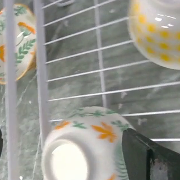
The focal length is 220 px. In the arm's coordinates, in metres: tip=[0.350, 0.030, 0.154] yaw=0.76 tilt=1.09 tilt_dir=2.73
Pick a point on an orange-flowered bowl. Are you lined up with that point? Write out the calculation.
Orange-flowered bowl: at (82, 163)
Spot straight below the gripper: (114, 128)
Offset right in the image ~ -0.018 m
Offset up in the image ~ -0.031 m
Image right, in the arm's axes = (cos(yaw), sin(yaw)) = (cos(0.76), sin(0.76)) = (0.725, 0.689)
Image up, in the arm's axes = (-sin(yaw), cos(yaw)) = (-0.689, 0.725)
Move = offset right * image right + offset up * image up = -0.018 * (0.725, 0.689) + (-0.031) * (-0.689, 0.725) = (0.008, -0.035) m
Target = tip + move = (0.350, 0.030) + (0.008, -0.035) = (0.358, -0.005) m
Distance to move = sqrt(0.008**2 + (-0.035)**2) = 0.036 m
Lined up (within 0.02 m)? 0.036 >= 0.02, so no
